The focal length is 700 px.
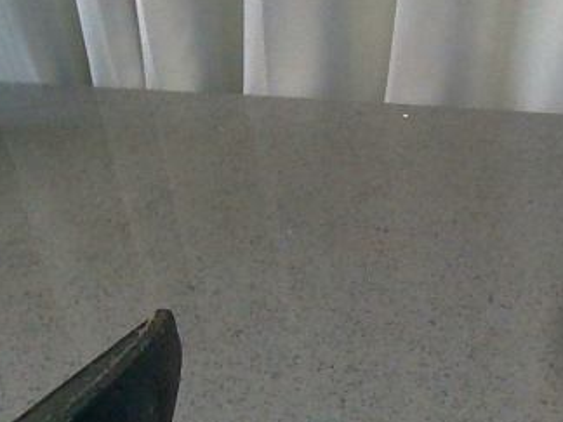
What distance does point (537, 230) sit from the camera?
521 millimetres

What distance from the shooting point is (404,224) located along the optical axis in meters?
0.541

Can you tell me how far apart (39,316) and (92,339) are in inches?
1.91

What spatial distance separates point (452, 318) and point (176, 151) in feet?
1.108

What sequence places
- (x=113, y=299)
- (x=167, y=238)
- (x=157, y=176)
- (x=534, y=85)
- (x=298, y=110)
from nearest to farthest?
(x=113, y=299)
(x=167, y=238)
(x=157, y=176)
(x=534, y=85)
(x=298, y=110)

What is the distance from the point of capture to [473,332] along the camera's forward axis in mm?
433

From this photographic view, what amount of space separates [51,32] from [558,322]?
0.625 m

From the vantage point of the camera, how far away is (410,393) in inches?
15.63

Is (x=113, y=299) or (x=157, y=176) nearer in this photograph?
(x=113, y=299)

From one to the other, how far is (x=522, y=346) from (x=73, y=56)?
2.008ft

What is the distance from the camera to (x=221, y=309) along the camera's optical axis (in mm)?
477

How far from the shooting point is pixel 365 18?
2.315 feet

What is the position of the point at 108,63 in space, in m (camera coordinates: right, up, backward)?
(-0.185, 0.161, -0.784)

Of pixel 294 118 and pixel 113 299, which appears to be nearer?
pixel 113 299

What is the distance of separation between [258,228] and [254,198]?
0.044 metres

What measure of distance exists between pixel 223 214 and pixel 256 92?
0.233 m

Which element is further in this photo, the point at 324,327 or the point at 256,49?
the point at 256,49

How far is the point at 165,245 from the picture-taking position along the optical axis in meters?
0.547

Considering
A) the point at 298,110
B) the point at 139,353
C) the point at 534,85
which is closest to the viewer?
the point at 139,353

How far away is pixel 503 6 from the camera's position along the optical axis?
664mm

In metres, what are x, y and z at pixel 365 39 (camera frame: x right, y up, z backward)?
(0.088, 0.180, -0.718)

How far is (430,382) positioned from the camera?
1.317 feet

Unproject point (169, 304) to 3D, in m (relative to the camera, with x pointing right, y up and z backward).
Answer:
(-0.074, -0.063, -0.486)
